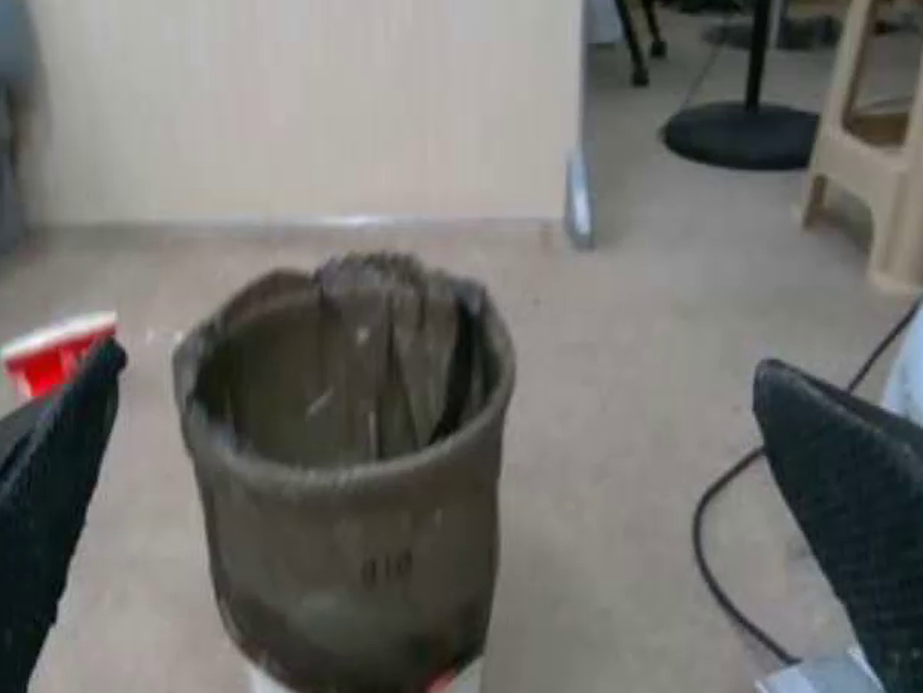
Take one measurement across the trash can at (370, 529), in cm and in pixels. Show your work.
Actual size ≈ 20.4 cm
Opposite edges: (209, 562), (496, 505)
Size in pixels = √((496 − 209)² + (562 − 505)²) = 293 px
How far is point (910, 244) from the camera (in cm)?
116.1
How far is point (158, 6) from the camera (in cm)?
144.3
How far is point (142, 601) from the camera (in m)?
0.748
